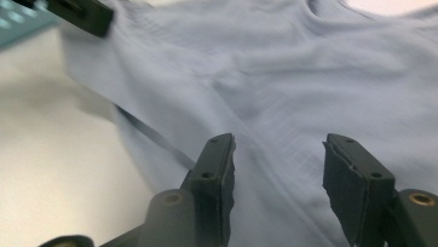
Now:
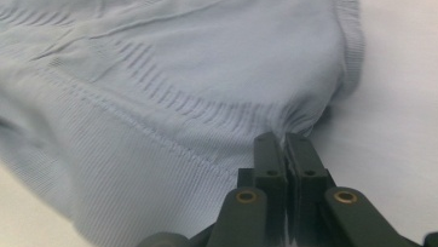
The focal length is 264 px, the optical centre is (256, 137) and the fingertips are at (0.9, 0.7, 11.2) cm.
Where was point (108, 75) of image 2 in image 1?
[253, 118]
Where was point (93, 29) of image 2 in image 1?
[243, 63]
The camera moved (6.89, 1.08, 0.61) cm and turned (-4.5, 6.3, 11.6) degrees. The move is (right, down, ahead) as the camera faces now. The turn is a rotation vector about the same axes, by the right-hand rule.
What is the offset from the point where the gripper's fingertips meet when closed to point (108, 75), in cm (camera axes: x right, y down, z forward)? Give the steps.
Same point in image 1: (253, 118)
Lens distortion: small
With the camera's turn undone = (253, 118) rotated by (4.5, -6.3, -11.6) degrees = (218, 101)
Disparity in x = 218 - 108 = 110 px
Pixels from centre = 218 - 256 = -38 px
Depth = (focal length * move right - pixels from centre * move ahead) / disparity = (264 * 6.89 - (-38) * 0.61) / 110 = (1818.96 - (-23.18)) / 110 = 1842.14 / 110 = 16.7 cm
Right of the camera = (x - centre x) * depth / focal length = (108 - 256) * 16.7 / 264 = -9.4 cm
Down from the camera = (y - centre y) * depth / focal length = (75 - 137) * 16.7 / 264 = -3.9 cm
From the fingertips = (right, down, depth) - fingertips = (-9.4, -3.9, 16.7) - (0.9, 0.7, 11.2) = (-10.3, -4.6, 5.5) cm
Between the fingers? no
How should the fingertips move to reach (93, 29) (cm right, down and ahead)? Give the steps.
Same point in image 1: (243, 63)
Lens distortion: small
With the camera's turn undone = (243, 63) rotated by (4.5, -6.3, -11.6) degrees = (196, 46)
Disparity in x = 196 - 93 = 103 px
Pixels from centre = 196 - 256 = -60 px
Depth = (focal length * move right - pixels from centre * move ahead) / disparity = (264 * 6.89 - (-60) * 0.61) / 103 = (1818.96 - (-36.6)) / 103 = 1855.56 / 103 = 18.0 cm
Right of the camera ≈ -11.2 cm
Down from the camera ≈ -7.5 cm
From the fingertips = (right, down, depth) - fingertips = (-11.2, -7.5, 18.0) - (0.9, 0.7, 11.2) = (-12.1, -8.2, 6.8) cm
Between the fingers? no
